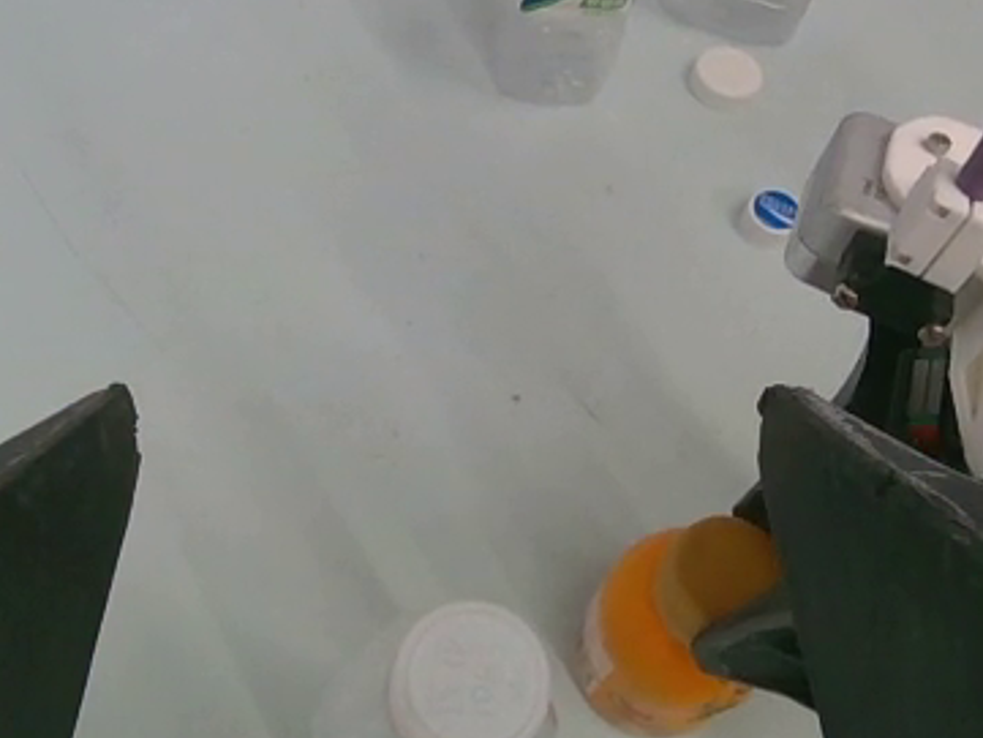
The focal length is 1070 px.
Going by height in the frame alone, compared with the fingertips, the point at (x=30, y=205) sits higher.
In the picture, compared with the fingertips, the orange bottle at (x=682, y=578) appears lower.
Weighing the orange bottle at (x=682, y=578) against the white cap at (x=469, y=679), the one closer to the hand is the white cap.
